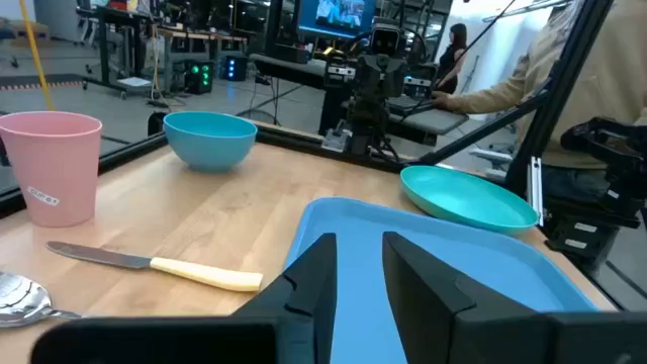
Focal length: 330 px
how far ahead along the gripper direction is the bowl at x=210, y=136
40 cm
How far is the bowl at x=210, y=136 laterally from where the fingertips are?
19 cm left
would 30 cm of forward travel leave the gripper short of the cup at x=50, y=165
no
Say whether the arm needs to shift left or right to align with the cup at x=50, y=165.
left
